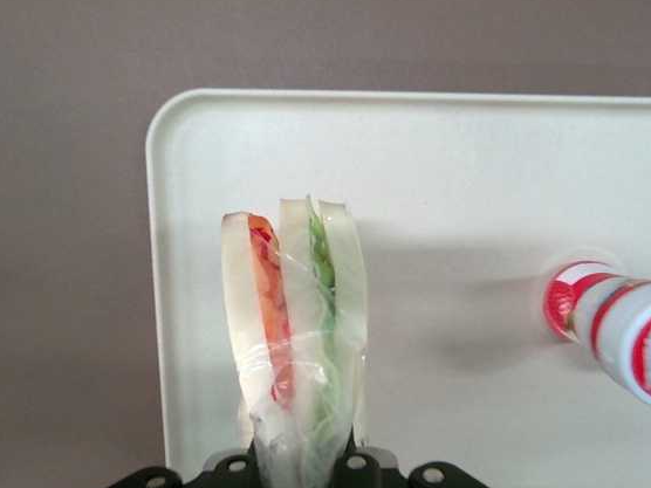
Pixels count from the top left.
<question>what is distance of pixel <638, 350> to the camera</question>
<answer>193 millimetres</answer>
<question>how far between pixel <101, 270> and pixel <594, 442></question>
<answer>330 millimetres</answer>
<question>From the viewpoint of this shot, is pixel <609, 226> under 600 millimetres away? Answer yes or no.</question>
<answer>yes</answer>
<question>What's the z-distance of pixel <101, 270> from the camera?</question>
<answer>275 millimetres</answer>
<question>What is the true 3D distance from pixel <548, 366> to pixel <612, 263>?</question>
<answer>74 millimetres</answer>
<question>If you measured straight from pixel <521, 376> to pixel <638, 350> with a ruler, what would you get?</question>
<answer>95 millimetres</answer>
